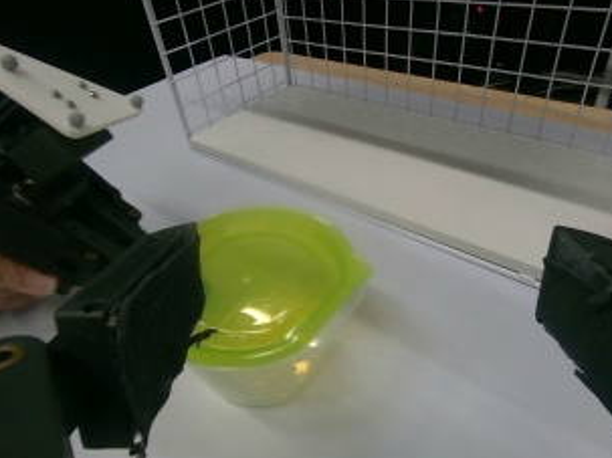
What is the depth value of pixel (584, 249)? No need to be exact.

8 centimeters

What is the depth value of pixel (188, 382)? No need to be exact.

24 centimeters

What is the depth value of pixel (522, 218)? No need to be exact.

29 centimeters

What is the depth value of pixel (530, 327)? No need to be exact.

24 centimeters

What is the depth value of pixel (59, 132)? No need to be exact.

22 centimeters

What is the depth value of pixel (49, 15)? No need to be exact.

59 centimeters

